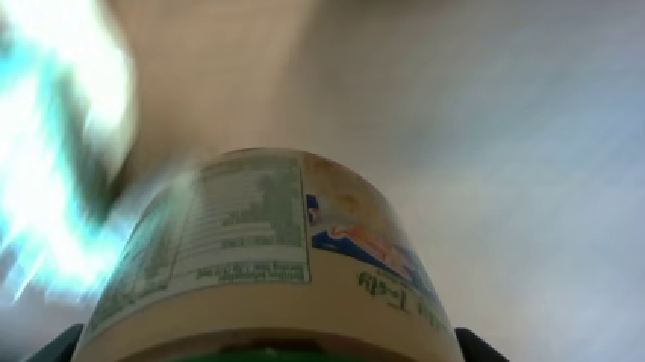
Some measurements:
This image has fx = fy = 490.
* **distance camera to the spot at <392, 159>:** 18.6 centimeters
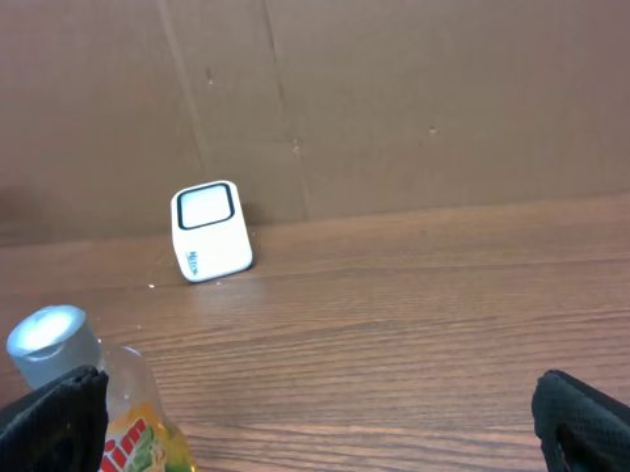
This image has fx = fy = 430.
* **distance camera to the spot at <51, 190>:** 74.2 centimeters
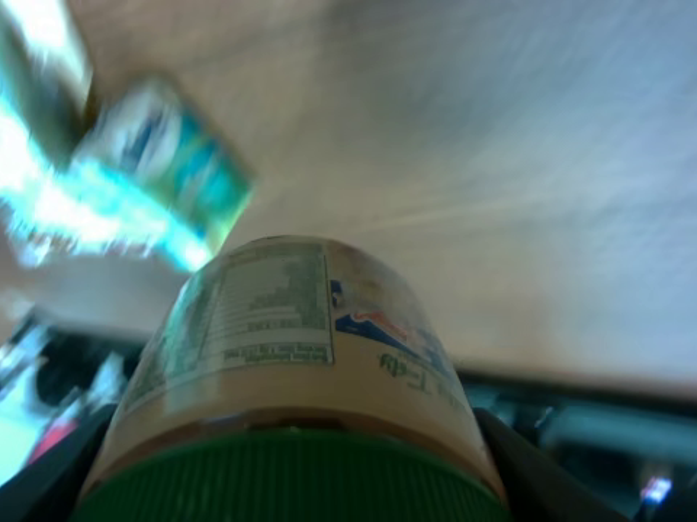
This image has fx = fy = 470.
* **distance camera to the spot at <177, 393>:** 7.2 centimeters
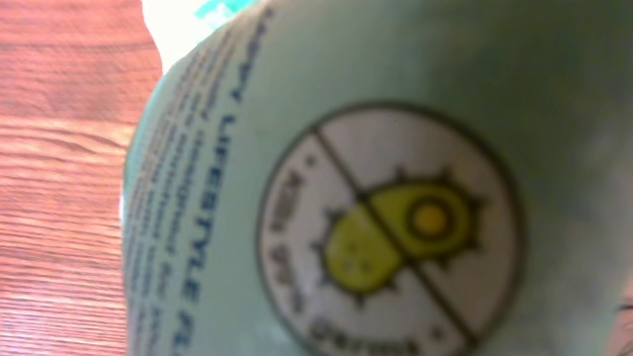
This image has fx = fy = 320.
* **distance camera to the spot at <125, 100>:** 17.1 centimeters
